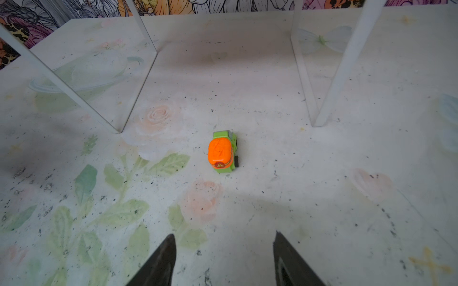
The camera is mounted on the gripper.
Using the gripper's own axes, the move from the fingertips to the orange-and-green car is 0.0 centimetres right, 0.8 centimetres up and 7.8 centimetres forward.
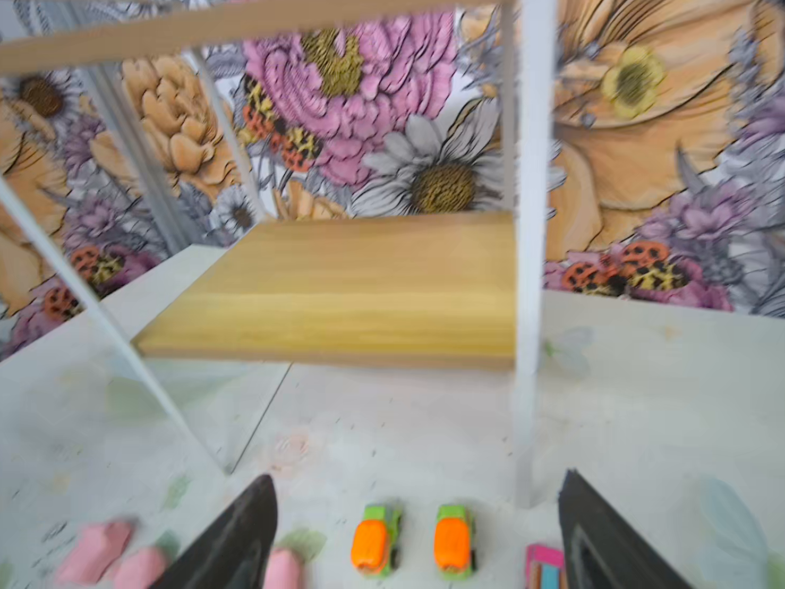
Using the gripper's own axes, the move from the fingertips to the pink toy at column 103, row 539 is 25.8 centimetres left, 21.9 centimetres down and 11.7 centimetres forward.
